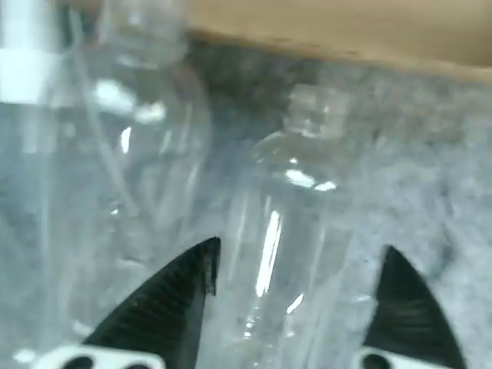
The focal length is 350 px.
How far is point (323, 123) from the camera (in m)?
0.12
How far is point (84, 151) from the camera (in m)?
0.13
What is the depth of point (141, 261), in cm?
14.3
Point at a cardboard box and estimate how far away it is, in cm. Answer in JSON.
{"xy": [434, 36], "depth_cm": 11.1}
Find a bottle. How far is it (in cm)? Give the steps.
Pixel: (124, 131)
Opposite edges: (41, 175), (199, 172)
Size in the image = sqrt((199 - 41)**2 + (175 - 172)**2) = 158 px
True size ~ 6.2 cm
Distance from the camera = focal length * true size / size in the image = 350 * 6.2 / 158 = 13.7 cm
